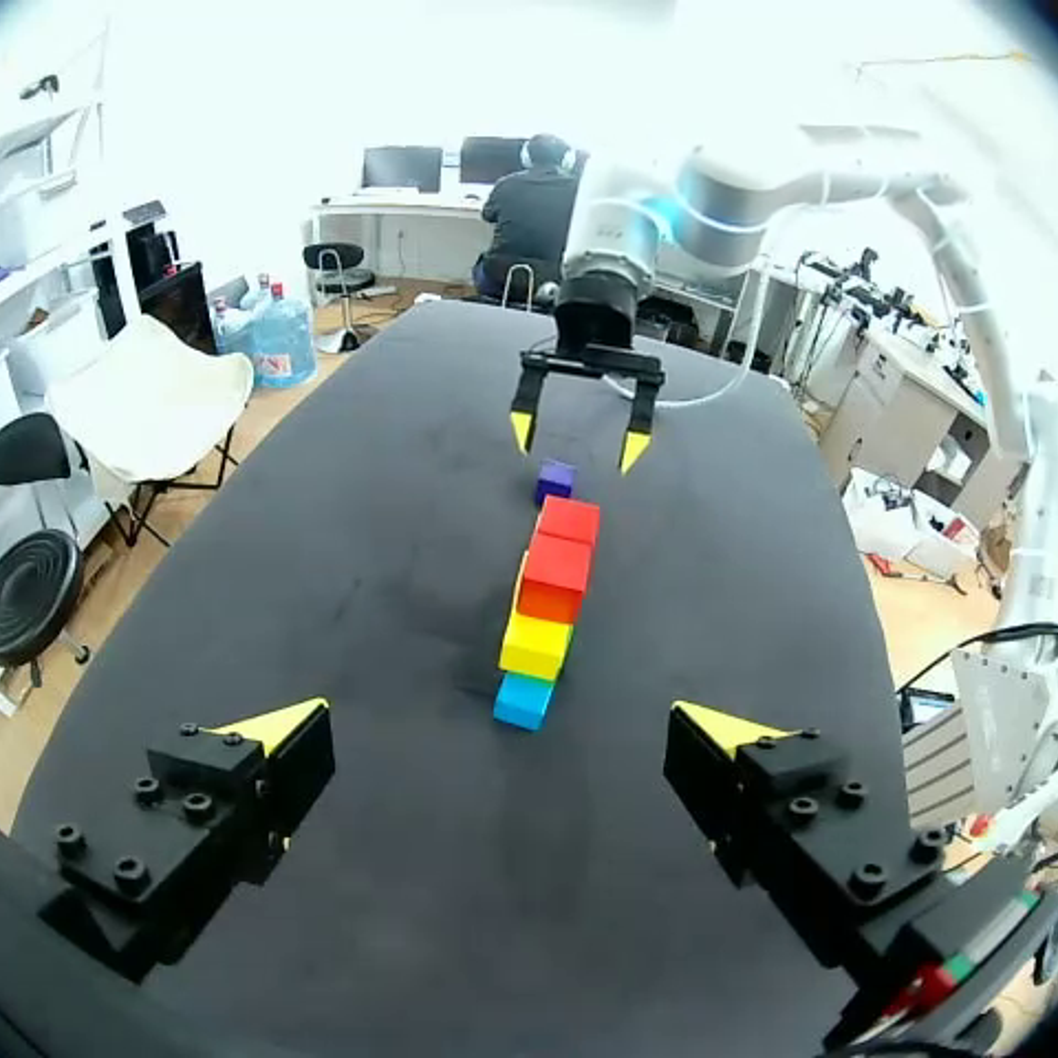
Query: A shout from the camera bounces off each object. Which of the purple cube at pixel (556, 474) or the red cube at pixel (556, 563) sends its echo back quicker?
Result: the red cube
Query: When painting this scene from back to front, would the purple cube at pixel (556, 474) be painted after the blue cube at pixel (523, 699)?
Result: no
